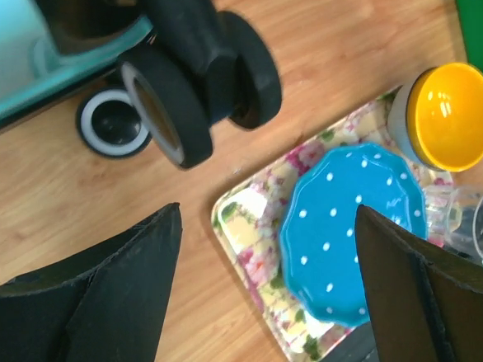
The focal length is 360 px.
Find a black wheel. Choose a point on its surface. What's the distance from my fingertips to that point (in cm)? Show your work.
Where the fingertips would meet: at (267, 209), depth: about 14.9 cm
Black wheel: at (258, 106), depth: about 15.5 cm
Forward = object depth - fingertip depth = 15.5 - 14.9 = 0.6 cm
Right of the fingertips: about -0.4 cm
Down from the fingertips: about -4.4 cm
Total distance = sqrt(forward^2 + right^2 + down^2) = sqrt(0.6^2 + (-0.4)^2 + (-4.4)^2) = 4.5 cm
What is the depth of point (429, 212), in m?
0.432
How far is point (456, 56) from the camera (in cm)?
47.8
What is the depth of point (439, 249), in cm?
9.7
